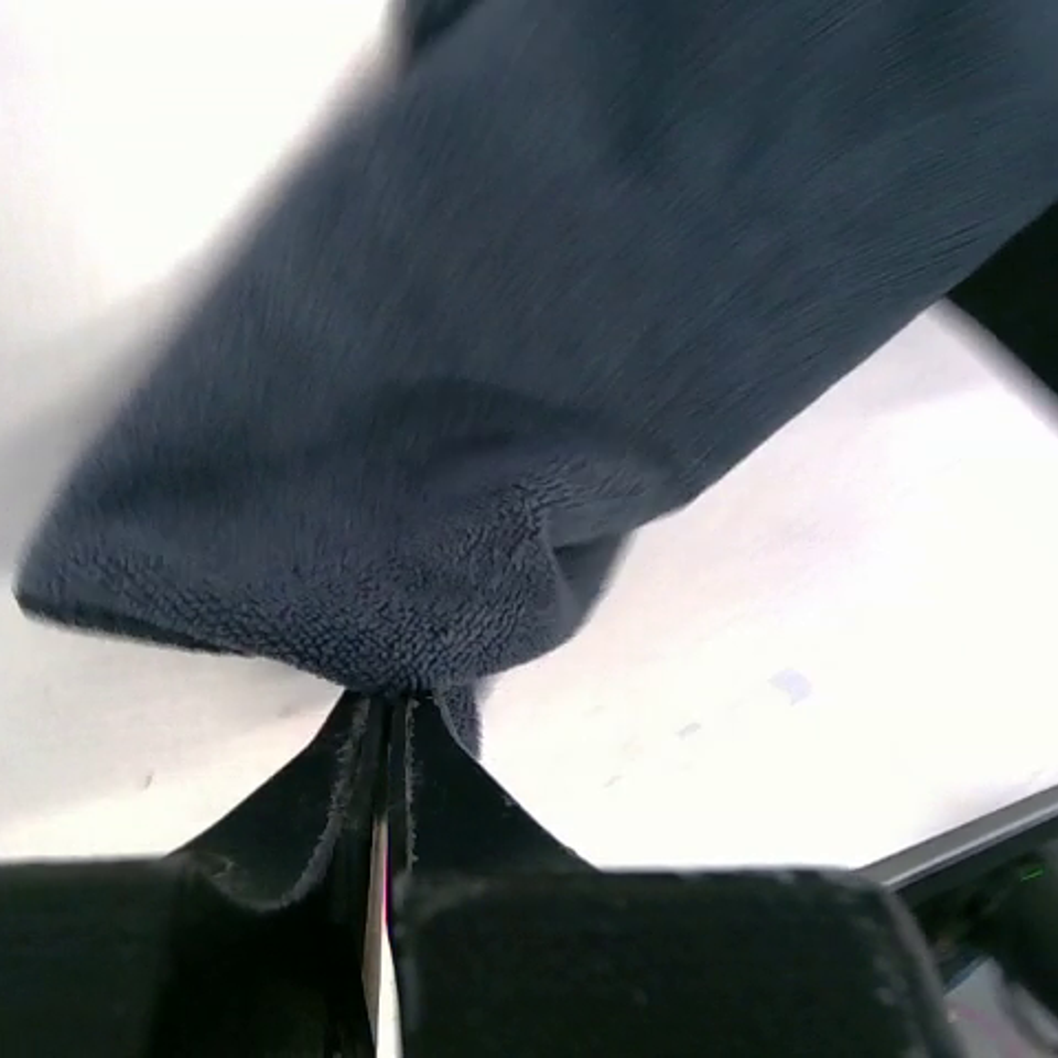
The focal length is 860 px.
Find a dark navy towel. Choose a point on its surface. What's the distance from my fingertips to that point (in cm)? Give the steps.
Where the fingertips would meet: at (398, 678), depth ≈ 14.8 cm
Dark navy towel: at (616, 230), depth ≈ 17.3 cm
Ahead = object depth - fingertip depth = 17.3 - 14.8 = 2.5 cm
Right of the fingertips ≈ 4.3 cm
Down from the fingertips ≈ -8.6 cm
Total distance = √(ahead² + right² + down²) = √(2.5² + 4.3² + (-8.6)²) = 9.9 cm
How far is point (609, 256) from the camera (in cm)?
17.5
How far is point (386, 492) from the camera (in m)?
0.169
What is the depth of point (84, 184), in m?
0.148
